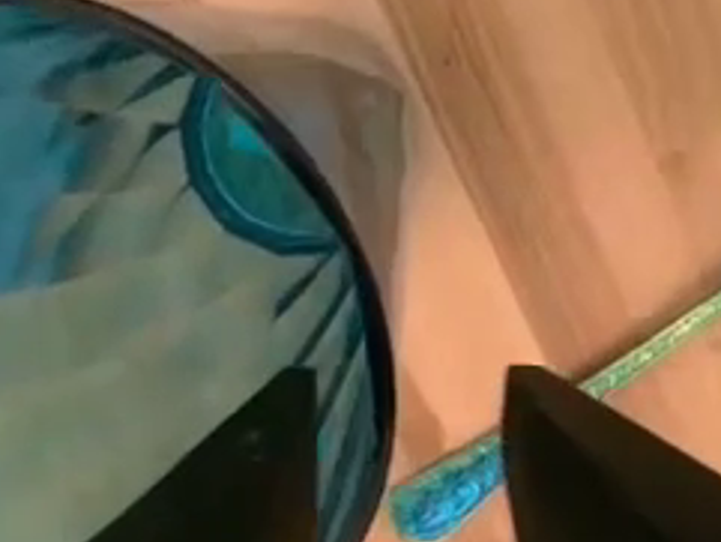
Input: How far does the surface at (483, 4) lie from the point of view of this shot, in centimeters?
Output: Looks like 24.1cm.
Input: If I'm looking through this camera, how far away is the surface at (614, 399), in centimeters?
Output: Estimated at 26.8cm.
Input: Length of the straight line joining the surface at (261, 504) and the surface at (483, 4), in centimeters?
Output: My estimate is 19.3cm.
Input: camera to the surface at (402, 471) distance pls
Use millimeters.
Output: That's 283mm.
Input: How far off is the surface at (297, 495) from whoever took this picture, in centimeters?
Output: Maybe 7.8cm.
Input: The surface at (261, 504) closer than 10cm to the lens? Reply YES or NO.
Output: YES.
